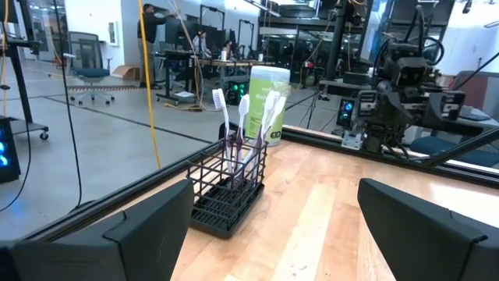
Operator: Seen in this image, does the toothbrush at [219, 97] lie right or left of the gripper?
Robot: Left
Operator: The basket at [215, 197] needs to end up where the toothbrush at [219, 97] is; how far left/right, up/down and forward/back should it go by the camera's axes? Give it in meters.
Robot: Right by 0.012 m, up by 0.159 m, back by 0.042 m
